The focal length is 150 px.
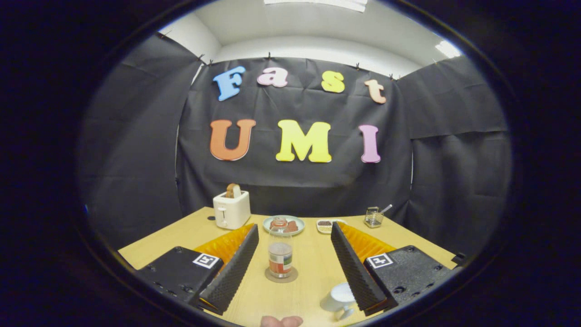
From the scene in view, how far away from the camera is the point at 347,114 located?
3.195ft

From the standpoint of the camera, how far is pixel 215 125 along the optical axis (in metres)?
0.86

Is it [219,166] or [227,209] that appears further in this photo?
[219,166]

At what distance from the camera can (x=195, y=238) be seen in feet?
1.48

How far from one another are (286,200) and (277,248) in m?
0.60

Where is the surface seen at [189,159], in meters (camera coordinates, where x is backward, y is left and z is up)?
(-0.810, 0.691, 0.072)

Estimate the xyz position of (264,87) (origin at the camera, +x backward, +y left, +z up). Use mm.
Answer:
(-912, 217, 678)

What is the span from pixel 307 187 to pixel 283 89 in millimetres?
803

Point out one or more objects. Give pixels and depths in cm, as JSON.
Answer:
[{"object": "toaster", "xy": [232, 209], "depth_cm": 57.9}, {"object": "table", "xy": [313, 276], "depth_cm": 32.5}, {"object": "bottle", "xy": [280, 249], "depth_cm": 29.7}]

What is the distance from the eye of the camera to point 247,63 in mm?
905

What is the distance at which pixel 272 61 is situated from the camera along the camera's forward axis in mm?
925

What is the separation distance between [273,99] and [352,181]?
0.84 m

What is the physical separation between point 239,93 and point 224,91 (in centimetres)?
13.6

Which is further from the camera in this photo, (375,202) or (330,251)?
(375,202)

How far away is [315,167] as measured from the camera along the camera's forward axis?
0.93 metres

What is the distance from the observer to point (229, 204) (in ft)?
1.89

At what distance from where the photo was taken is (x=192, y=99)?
2.625ft
